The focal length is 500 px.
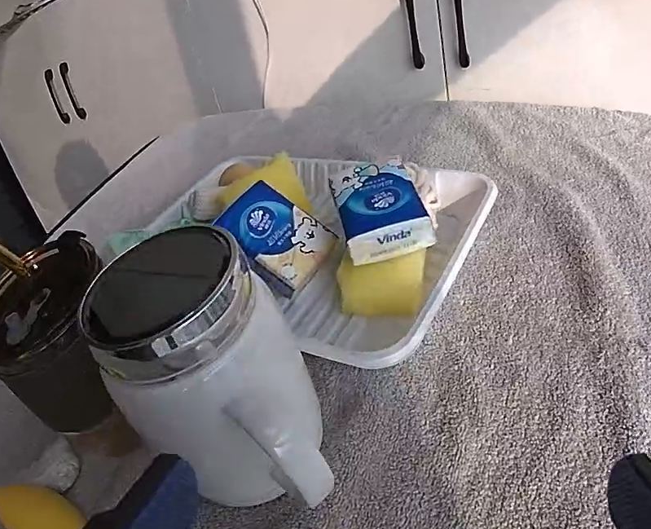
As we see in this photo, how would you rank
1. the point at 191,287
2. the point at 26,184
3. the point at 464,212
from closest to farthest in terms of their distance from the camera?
1. the point at 191,287
2. the point at 464,212
3. the point at 26,184

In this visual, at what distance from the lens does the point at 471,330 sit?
0.289 m

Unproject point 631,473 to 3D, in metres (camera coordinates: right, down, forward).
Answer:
(0.061, 0.042, 0.081)

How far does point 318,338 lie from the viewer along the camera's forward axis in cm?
31.3

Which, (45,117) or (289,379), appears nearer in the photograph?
(289,379)

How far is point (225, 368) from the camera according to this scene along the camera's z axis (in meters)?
0.185

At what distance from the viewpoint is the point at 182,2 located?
0.706 m

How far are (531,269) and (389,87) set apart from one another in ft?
1.490

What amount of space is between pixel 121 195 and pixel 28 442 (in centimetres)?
35.3

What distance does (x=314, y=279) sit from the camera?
36.0 cm

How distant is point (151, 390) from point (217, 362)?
0.097 ft

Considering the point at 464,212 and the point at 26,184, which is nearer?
the point at 464,212

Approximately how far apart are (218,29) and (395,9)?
0.285m

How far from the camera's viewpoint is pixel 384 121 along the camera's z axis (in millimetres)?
565

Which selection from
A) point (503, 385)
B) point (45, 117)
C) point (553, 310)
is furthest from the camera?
point (45, 117)

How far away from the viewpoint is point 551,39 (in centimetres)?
54.8

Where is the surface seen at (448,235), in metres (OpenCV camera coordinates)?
(0.089, -0.022, 0.357)

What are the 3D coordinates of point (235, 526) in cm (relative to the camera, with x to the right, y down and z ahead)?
(-5.0, 13.0, 22.6)

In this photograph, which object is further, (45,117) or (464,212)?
(45,117)

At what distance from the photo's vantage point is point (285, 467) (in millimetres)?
175

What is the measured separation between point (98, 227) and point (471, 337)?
1.441ft

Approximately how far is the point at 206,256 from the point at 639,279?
272mm

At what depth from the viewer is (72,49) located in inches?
33.11
